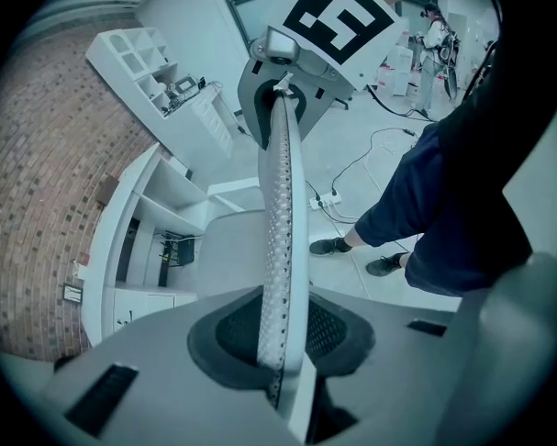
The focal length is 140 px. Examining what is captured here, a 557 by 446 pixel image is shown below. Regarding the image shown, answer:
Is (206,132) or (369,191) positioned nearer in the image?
(369,191)

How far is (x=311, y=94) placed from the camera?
4.22 inches

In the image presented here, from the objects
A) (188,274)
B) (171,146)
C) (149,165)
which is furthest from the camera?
(171,146)

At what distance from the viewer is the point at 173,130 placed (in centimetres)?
101.0

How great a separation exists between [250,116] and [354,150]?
51.74 inches

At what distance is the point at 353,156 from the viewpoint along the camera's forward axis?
1.062m

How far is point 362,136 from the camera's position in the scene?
3.720 feet

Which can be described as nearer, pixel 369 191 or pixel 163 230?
pixel 369 191

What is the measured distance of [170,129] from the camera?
991mm

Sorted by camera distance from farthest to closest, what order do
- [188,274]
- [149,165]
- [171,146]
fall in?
1. [171,146]
2. [188,274]
3. [149,165]

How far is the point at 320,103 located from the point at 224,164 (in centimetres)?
159.6

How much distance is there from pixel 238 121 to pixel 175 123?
3.731 feet

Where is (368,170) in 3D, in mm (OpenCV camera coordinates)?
(737, -426, 979)

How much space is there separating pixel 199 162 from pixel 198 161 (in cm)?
3.0

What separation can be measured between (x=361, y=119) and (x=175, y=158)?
2.226 metres

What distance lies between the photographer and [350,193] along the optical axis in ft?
3.099

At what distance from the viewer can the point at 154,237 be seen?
976mm

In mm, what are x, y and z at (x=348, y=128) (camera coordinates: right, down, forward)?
(749, -995, 1213)

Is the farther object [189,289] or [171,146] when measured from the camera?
[171,146]

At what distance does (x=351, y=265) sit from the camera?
76.6cm

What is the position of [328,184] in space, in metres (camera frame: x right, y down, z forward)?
(0.390, -0.292, 1.013)

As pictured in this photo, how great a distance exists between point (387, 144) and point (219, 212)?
173.2 centimetres

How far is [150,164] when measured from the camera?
59.5 centimetres
